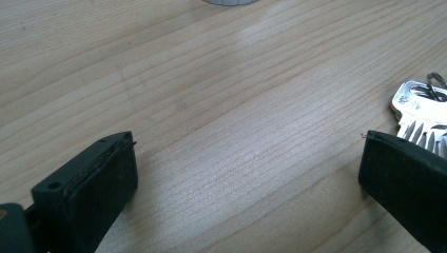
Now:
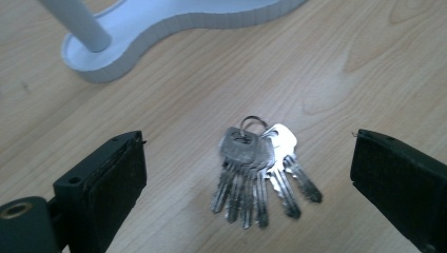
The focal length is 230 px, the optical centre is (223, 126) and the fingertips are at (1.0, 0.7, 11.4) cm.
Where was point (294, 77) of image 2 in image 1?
out of view
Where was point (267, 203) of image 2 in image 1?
out of view
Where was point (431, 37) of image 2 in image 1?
out of view
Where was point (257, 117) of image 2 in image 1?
[439, 78]
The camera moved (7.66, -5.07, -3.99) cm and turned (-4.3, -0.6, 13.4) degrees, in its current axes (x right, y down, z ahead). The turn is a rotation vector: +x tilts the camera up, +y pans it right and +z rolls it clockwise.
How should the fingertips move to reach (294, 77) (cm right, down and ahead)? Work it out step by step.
Match in image 1: out of view, so can't triangulate
Depth by eye ≈ 15.9 cm
Right of the camera = (x − centre x) × depth ÷ focal length = (294 − 223) × 15.9 ÷ 230 = 4.9 cm
Down from the camera = (y − centre y) × depth ÷ focal length = (77 − 126) × 15.9 ÷ 230 = -3.4 cm
From the fingertips = (right, down, depth) − fingertips = (4.9, -3.4, 15.9) − (1.0, 0.7, 11.4) = (3.9, -4.1, 4.5) cm
Between the fingers? no
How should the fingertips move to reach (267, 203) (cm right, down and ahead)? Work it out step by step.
Match in image 1: out of view, so can't triangulate
Depth by eye ≈ 13.1 cm
Right of the camera = (x − centre x) × depth ÷ focal length = (267 − 223) × 13.1 ÷ 230 = 2.5 cm
Down from the camera = (y − centre y) × depth ÷ focal length = (203 − 126) × 13.1 ÷ 230 = 4.4 cm
From the fingertips = (right, down, depth) − fingertips = (2.5, 4.4, 13.1) − (1.0, 0.7, 11.4) = (1.5, 3.7, 1.7) cm
Between the fingers? no
